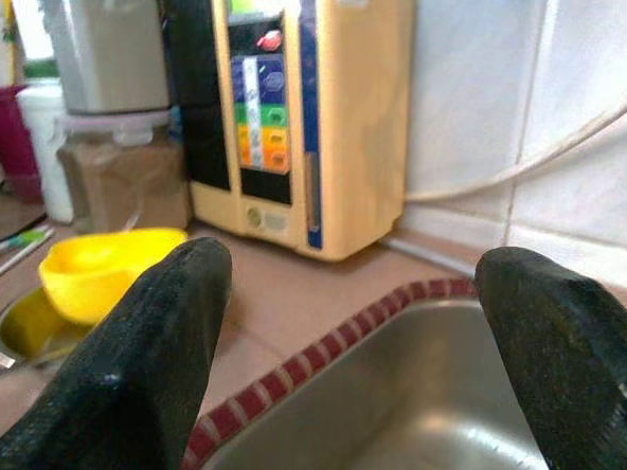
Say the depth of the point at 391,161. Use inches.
16.3
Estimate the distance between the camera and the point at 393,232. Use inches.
19.1
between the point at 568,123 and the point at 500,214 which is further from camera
point at 500,214
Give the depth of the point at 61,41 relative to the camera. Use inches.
16.6
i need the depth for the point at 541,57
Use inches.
14.3
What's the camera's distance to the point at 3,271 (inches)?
16.8
